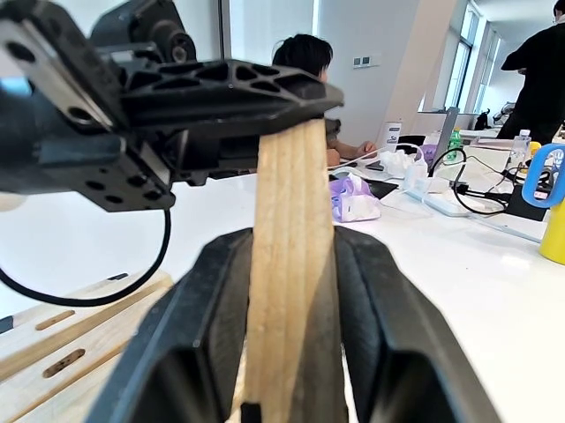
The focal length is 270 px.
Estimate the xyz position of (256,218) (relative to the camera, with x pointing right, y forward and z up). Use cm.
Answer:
(-1.1, 9.5, 0.2)

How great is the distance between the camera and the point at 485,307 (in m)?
0.32

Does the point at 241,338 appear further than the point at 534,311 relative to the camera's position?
No

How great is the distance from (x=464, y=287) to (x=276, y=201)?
0.37 meters

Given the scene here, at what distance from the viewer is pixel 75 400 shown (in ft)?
0.68

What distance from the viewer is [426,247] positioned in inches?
18.49

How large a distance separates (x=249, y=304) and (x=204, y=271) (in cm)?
2.2

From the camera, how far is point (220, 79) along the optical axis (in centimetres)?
10.5

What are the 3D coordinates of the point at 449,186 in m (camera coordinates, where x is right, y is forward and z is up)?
(0.433, 0.711, 0.101)

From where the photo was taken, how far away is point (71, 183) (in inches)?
4.81

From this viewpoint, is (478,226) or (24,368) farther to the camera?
(478,226)

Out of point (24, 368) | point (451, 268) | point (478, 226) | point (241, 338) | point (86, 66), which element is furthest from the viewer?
point (478, 226)

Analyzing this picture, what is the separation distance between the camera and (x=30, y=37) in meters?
0.08

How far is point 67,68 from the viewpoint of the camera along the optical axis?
0.311ft

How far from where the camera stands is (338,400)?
72 mm

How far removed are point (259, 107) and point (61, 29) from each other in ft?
0.23

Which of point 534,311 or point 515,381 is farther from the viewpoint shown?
point 534,311

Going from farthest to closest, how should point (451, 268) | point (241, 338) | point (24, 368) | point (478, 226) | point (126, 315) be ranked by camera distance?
point (478, 226) → point (451, 268) → point (126, 315) → point (24, 368) → point (241, 338)

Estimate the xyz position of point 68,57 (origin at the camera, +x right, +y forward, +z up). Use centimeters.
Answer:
(-7.7, 9.4, 5.9)

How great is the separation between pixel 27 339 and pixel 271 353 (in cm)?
28.6

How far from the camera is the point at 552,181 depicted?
0.41 m

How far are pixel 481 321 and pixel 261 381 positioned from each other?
0.33 m

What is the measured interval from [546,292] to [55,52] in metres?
0.53
